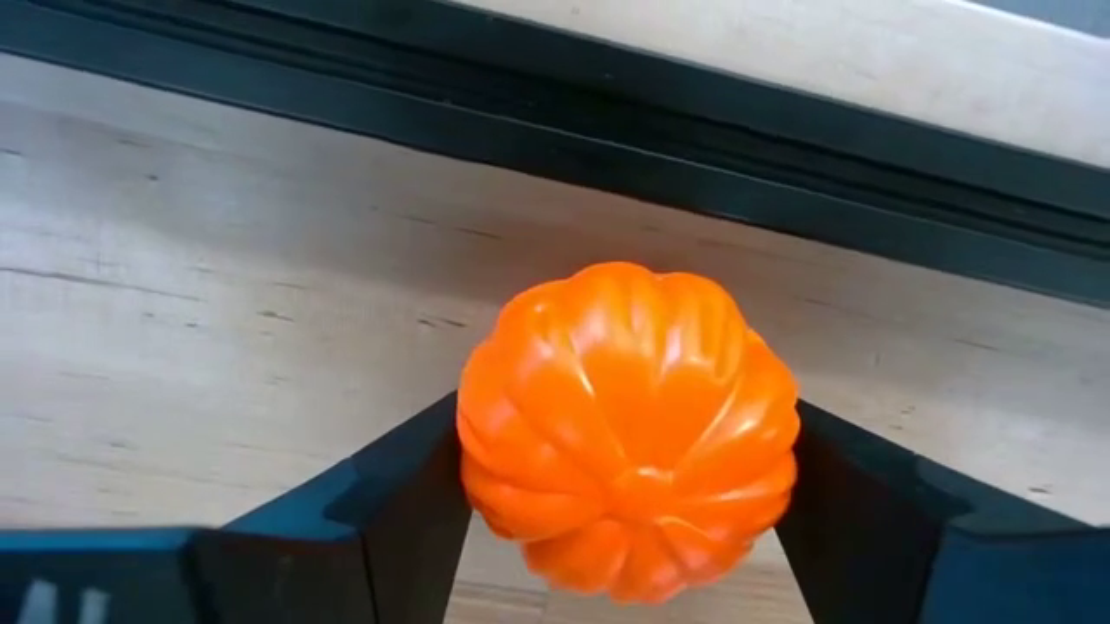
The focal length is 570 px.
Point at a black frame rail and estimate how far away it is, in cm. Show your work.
Location: (580, 111)
Edges: (549, 177), (581, 38)
Span in pixels = √((581 − 549)² + (177 − 38)²) = 143 px
Real span ≈ 2.3 cm
Depth = focal length × real span ÷ span in pixels = 570 × 2.3 ÷ 143 = 9.2 cm
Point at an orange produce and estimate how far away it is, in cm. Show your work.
Location: (630, 390)
Edges: (460, 432), (796, 432)
Span in pixels = 796 − 460 = 336 px
Real span ≈ 4.7 cm
Depth = focal length × real span ÷ span in pixels = 570 × 4.7 ÷ 336 = 8.0 cm
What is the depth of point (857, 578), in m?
0.071
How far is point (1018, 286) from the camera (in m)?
0.103
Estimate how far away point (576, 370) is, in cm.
7.5
